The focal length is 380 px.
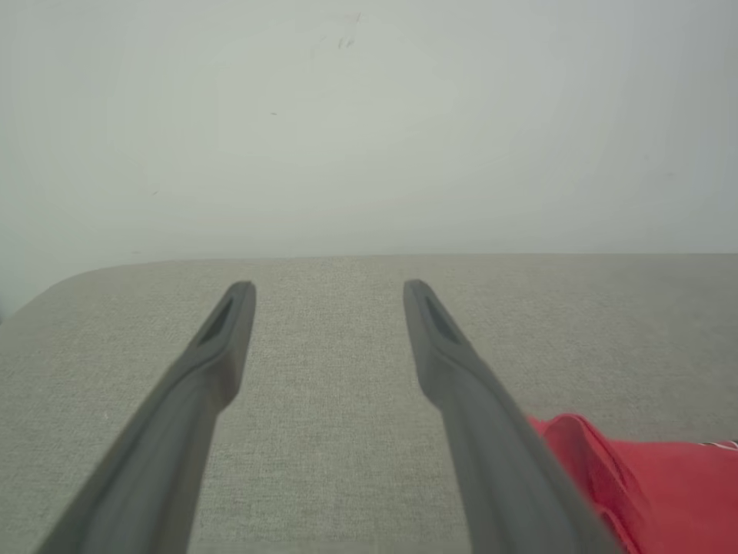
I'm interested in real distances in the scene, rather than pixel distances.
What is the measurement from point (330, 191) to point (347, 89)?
0.501 ft

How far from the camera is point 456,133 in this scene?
57.8 cm

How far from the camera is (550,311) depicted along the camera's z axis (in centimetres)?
37.9

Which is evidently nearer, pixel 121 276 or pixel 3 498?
pixel 3 498

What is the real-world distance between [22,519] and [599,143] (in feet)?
2.547

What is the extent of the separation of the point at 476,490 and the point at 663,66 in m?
0.729

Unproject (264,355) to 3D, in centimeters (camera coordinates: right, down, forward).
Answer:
(-8.8, 6.6, 31.4)

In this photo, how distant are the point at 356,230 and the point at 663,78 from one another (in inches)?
20.29

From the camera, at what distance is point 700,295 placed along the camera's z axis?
1.345 feet

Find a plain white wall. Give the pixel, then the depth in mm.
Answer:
[345, 122], 557 mm

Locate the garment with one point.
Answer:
(682, 492)

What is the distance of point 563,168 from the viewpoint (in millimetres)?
620

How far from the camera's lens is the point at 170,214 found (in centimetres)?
61.2

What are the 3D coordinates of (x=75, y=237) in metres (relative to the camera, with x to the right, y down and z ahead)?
(-0.520, -0.070, 0.625)

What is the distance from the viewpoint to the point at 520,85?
0.552m

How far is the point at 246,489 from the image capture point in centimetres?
21.9

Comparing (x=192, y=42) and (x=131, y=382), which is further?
(x=192, y=42)

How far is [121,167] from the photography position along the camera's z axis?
56.8cm

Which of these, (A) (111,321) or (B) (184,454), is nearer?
(B) (184,454)
